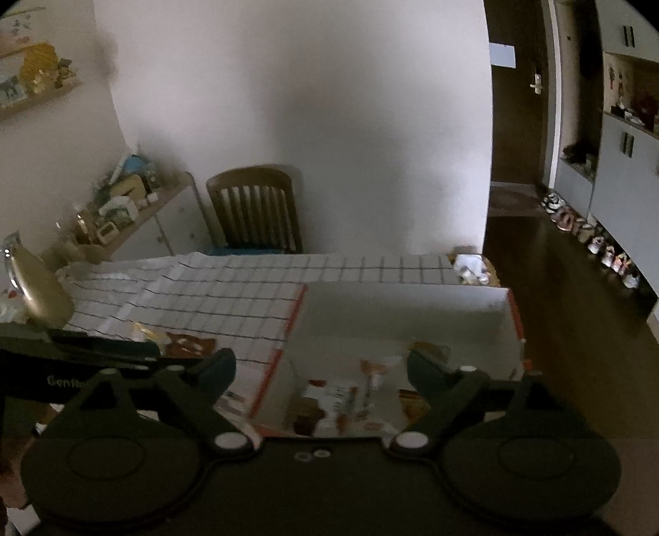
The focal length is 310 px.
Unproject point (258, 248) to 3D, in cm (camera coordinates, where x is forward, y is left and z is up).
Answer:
(136.5, 29.6, 14.7)

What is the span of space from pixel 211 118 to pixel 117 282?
2.523 ft

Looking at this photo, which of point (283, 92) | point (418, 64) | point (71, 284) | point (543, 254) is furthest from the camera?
point (543, 254)

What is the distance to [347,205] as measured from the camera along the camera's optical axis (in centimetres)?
123.8

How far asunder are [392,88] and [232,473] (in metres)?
1.134

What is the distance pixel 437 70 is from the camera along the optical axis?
0.815 metres

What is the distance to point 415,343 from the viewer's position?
40.3 cm

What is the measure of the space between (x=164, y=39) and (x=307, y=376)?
1.358 m

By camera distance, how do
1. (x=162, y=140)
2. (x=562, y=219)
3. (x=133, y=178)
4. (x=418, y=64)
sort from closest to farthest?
(x=418, y=64)
(x=133, y=178)
(x=162, y=140)
(x=562, y=219)

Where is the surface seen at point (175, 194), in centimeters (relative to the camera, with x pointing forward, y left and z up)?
(115.0, 62.3, 36.6)

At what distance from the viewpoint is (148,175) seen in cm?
114.6

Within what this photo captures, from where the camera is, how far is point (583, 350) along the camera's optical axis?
3.455ft

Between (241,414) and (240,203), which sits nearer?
(241,414)

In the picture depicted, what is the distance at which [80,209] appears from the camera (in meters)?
0.808

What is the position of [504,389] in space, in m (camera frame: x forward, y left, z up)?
(0.076, -0.054, -0.032)

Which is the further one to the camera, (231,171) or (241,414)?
(231,171)

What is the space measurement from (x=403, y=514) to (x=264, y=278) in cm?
59.0

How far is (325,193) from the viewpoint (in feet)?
4.003

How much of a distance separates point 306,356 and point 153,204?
1.037m

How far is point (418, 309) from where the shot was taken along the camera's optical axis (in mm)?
392

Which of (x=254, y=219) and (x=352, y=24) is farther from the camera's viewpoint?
(x=254, y=219)

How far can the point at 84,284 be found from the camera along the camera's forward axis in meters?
0.736

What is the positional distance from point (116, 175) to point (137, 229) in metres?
0.384
